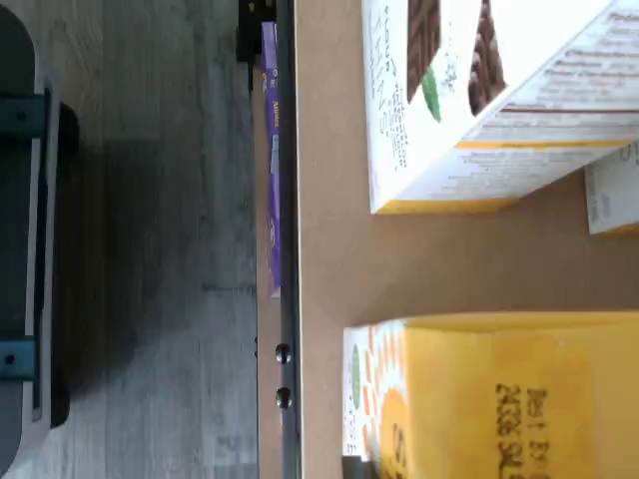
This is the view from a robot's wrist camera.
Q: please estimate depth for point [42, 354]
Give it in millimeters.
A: Approximately 630mm.
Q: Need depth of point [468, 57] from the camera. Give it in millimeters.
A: It's roughly 135mm from the lens.
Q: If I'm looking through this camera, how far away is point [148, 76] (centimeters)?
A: Estimated at 98.6cm.
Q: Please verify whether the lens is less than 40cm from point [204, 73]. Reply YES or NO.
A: NO
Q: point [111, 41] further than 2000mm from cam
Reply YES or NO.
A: NO
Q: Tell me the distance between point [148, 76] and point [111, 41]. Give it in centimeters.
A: Somewhere around 8.2cm.
